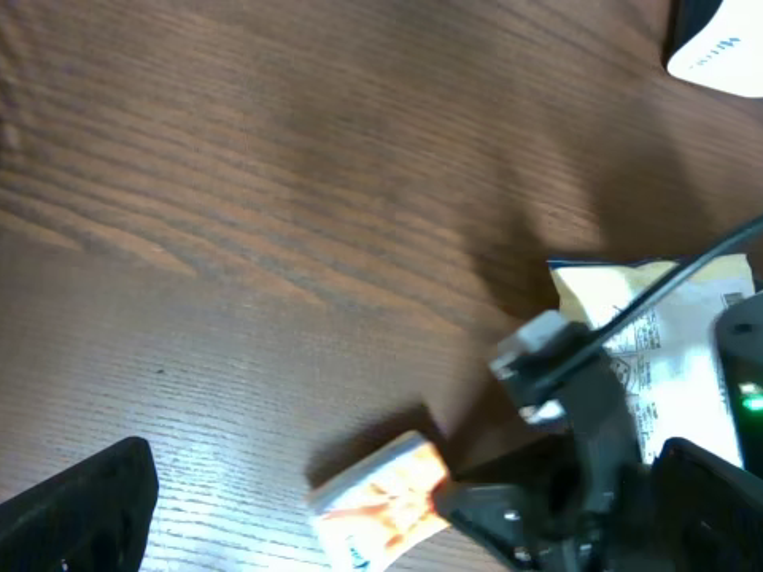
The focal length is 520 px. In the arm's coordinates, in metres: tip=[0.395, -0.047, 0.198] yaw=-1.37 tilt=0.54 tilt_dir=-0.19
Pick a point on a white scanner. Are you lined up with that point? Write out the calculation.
White scanner: at (754, 45)
Spot straight below the gripper: (317, 358)
Error right in the image ≈ 0.247 m
Error up in the image ≈ 0.185 m
Image right, in the arm's axes = (cos(yaw), sin(yaw)) = (cos(-1.37), sin(-1.37)) = (0.199, -0.980)
Image up, in the arm's axes = (-sin(yaw), cos(yaw)) = (0.980, 0.199)
Move = error right × image right + error up × image up = 0.247 × (0.199, -0.980) + 0.185 × (0.980, 0.199) = (0.230, -0.205) m
New position = tip + move = (0.395, -0.047) + (0.230, -0.205) = (0.625, -0.252) m
Distance to move = √(0.230² + (-0.205)²) = 0.308 m
Lined up (within 0.02 m)? 0.308 ≥ 0.02, so no
